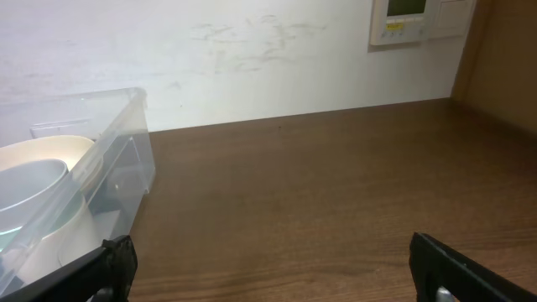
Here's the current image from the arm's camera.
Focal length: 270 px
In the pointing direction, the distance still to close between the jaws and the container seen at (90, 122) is 12.9 inches.
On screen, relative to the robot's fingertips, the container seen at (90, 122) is higher.
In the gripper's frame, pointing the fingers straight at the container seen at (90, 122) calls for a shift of 10.9 inches left and 2.6 inches down.
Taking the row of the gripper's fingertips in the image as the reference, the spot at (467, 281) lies below it.
